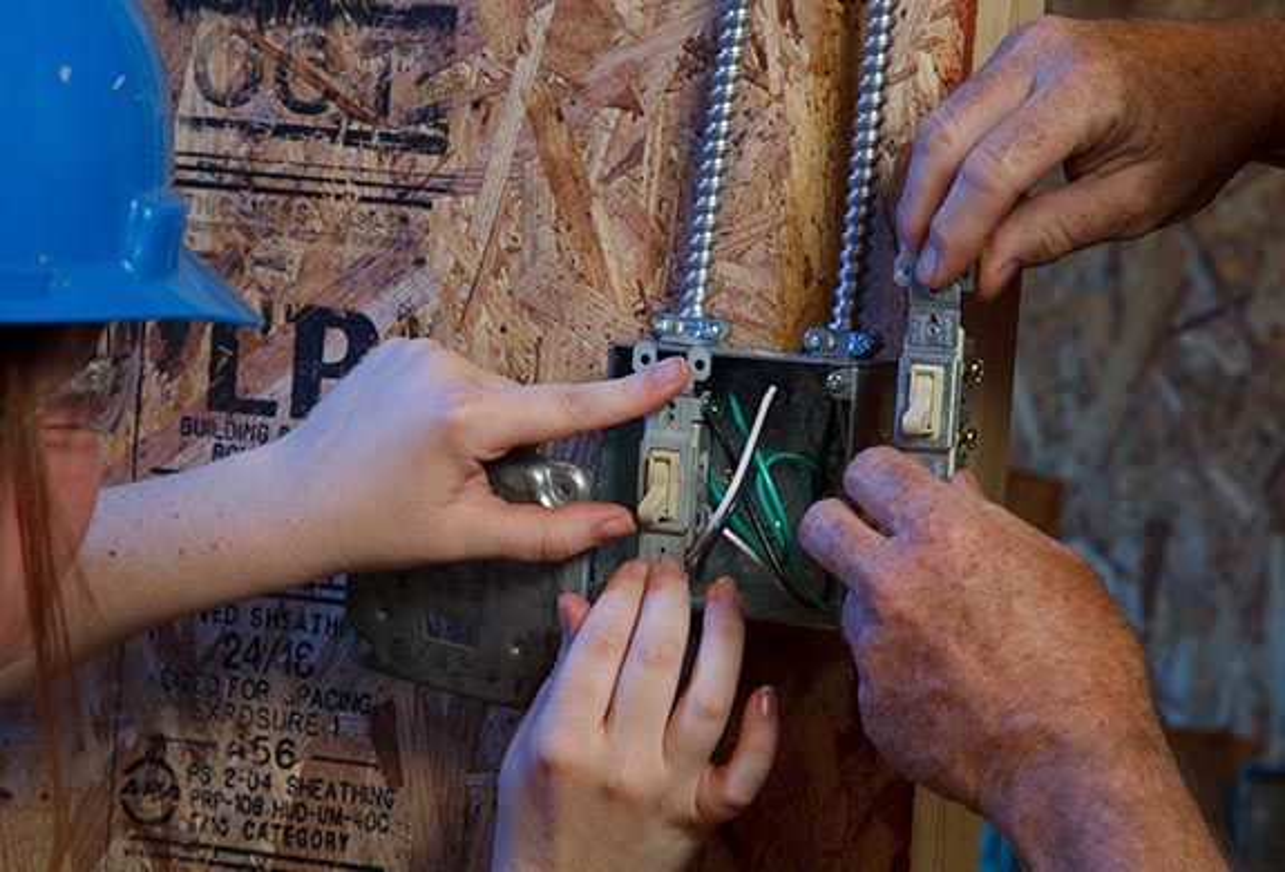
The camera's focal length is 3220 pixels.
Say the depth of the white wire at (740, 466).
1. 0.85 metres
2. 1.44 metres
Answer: 2
